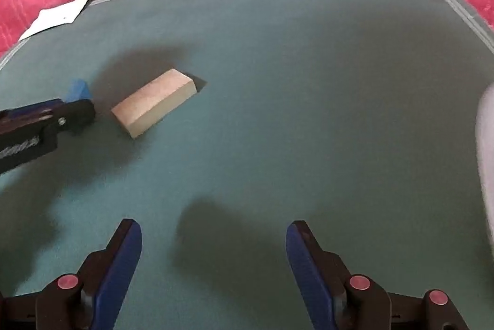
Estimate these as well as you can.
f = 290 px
Input: If the tan block located at (155, 103) drifted to the right in the image, would it gain clearance from the blue block located at (77, 89)?
Output: yes
Input: From the camera's view, which side of the tan block located at (155, 103) should you push, right or left, to slide it toward the blue block located at (77, 89)?
Output: right
